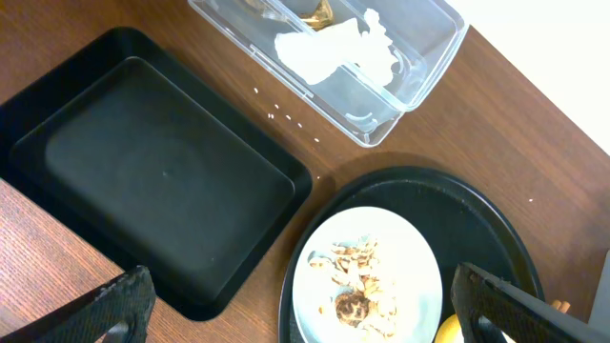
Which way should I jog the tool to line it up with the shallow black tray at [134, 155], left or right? Left.
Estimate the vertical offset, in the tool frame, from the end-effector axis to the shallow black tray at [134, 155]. Down by 2.2 inches.
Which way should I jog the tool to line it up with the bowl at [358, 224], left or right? Right.
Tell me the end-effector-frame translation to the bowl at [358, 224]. Right by 2.5 inches, then down by 5.8 inches, then forward by 9.3 inches.
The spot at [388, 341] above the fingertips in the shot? No.
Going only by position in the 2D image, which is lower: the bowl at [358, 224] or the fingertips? The fingertips.
